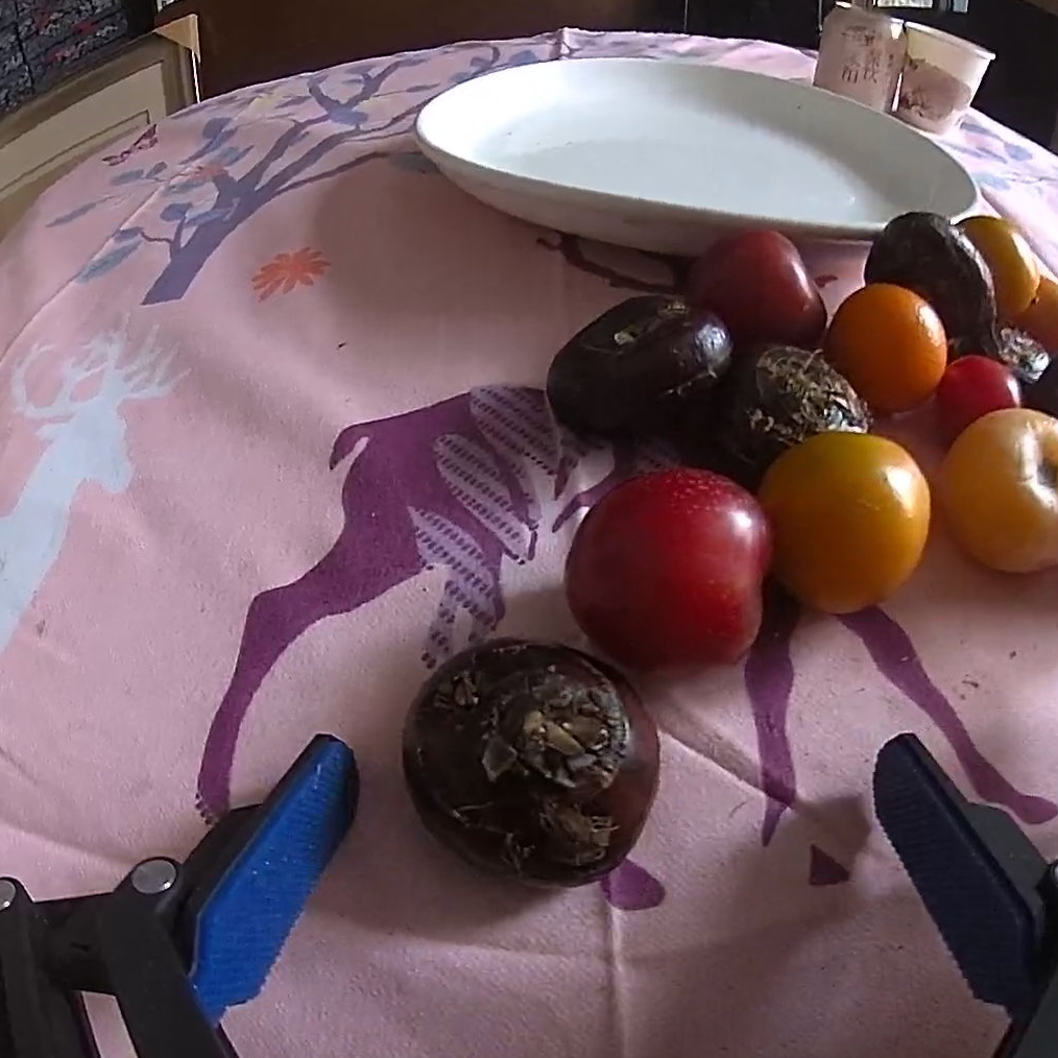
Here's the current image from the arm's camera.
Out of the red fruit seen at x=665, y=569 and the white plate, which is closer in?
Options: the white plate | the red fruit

the red fruit

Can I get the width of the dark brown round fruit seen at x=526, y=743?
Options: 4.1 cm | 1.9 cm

4.1 cm

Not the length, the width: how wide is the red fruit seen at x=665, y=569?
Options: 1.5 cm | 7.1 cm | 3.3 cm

3.3 cm

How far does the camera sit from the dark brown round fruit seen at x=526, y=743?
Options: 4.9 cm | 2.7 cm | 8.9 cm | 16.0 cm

8.9 cm

